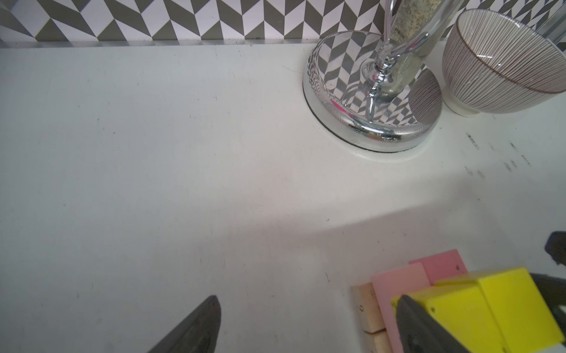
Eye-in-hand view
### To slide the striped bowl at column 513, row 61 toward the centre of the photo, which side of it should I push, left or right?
right

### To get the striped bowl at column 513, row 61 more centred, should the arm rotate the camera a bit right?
yes

